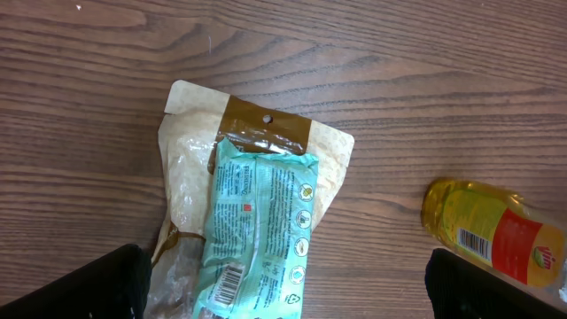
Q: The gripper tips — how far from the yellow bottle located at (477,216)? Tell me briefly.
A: Roughly 19.3 centimetres.
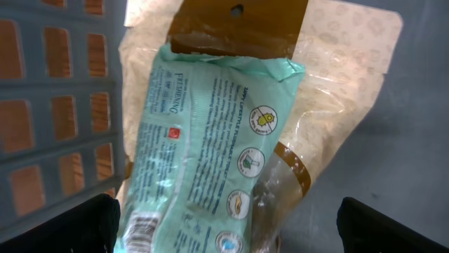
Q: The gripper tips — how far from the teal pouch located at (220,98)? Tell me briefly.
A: Roughly 4.9 centimetres.
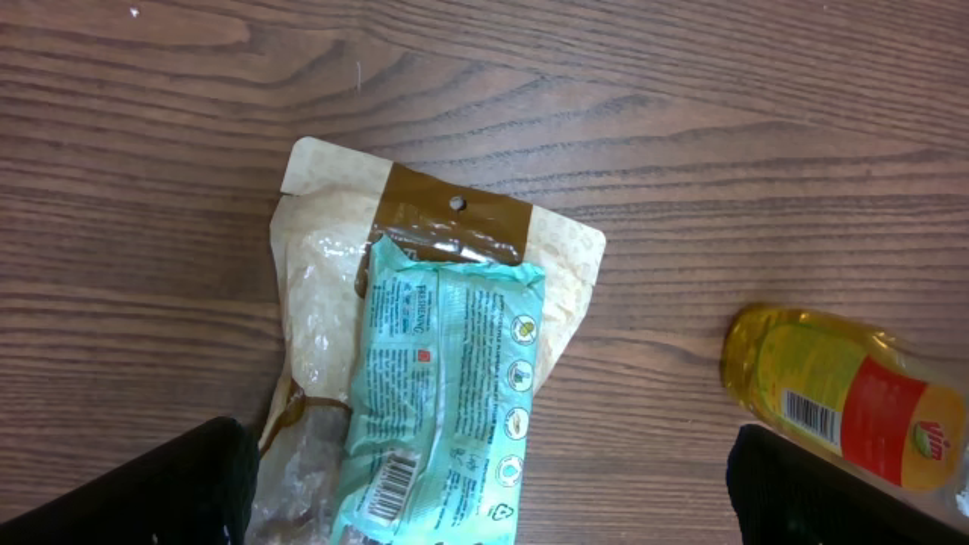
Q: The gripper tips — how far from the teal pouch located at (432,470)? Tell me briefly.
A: Roughly 11.4 centimetres.
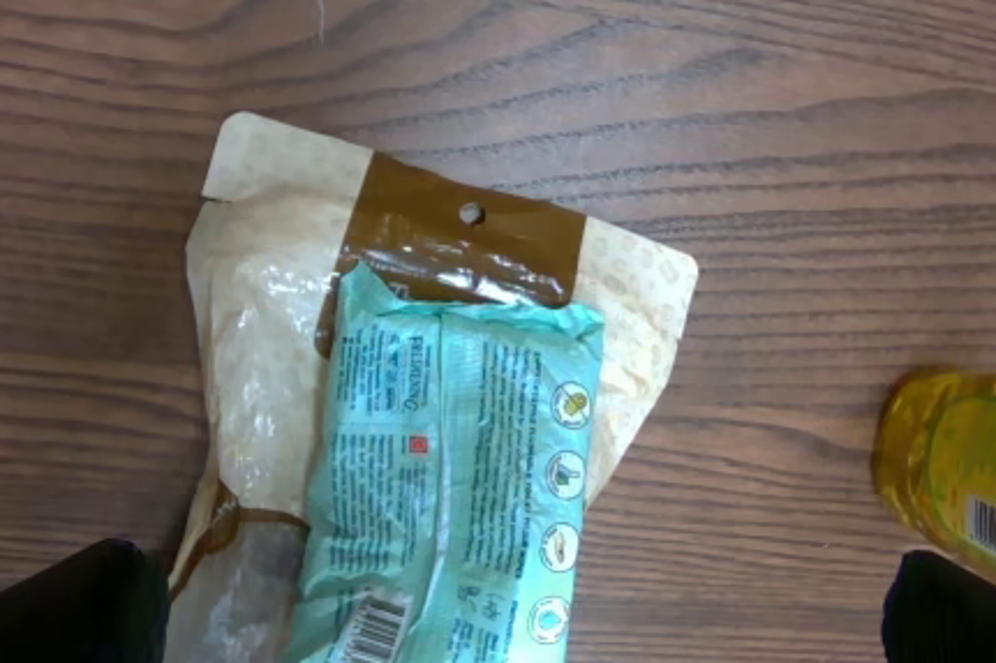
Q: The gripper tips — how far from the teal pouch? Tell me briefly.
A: Roughly 10.7 centimetres.
